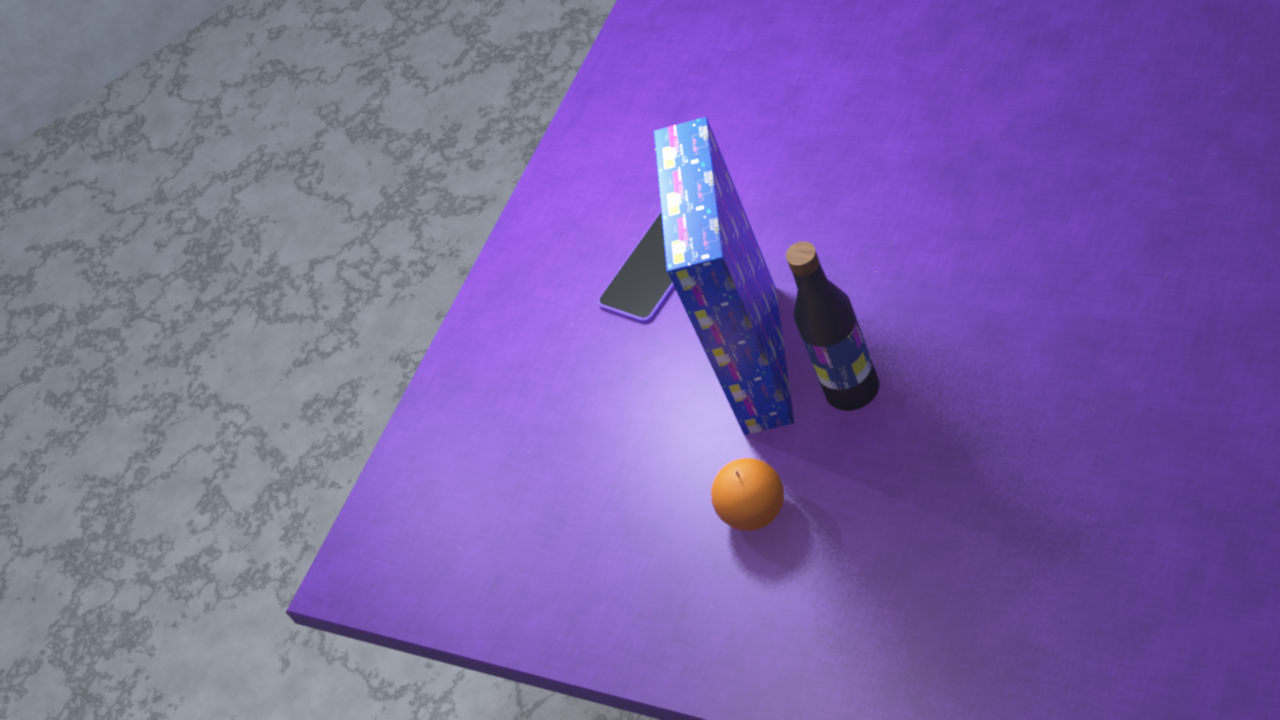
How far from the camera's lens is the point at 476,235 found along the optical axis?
148.11 inches

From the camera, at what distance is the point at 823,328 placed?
2.005 m

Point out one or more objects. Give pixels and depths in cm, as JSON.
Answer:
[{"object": "bottle", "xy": [831, 333], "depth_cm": 200.9}]

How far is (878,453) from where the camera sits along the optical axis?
81.49 inches

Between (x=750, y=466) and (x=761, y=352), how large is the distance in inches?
4.59

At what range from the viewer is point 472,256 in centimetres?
373.2

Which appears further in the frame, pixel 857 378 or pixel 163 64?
pixel 163 64

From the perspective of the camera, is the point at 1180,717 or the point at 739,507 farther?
the point at 739,507

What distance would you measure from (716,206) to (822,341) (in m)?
0.185

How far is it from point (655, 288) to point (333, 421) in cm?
143.5

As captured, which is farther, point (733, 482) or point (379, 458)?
point (379, 458)

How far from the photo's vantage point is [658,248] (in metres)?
2.324

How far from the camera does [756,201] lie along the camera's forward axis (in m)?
2.333

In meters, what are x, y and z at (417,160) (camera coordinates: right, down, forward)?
(-0.440, -0.395, 3.937)

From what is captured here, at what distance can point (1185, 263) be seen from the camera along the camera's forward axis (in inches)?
82.44

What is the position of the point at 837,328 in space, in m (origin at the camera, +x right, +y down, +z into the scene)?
(0.199, -0.032, 2.007)

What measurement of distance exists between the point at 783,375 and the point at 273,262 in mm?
1973

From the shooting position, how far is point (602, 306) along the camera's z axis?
7.543ft
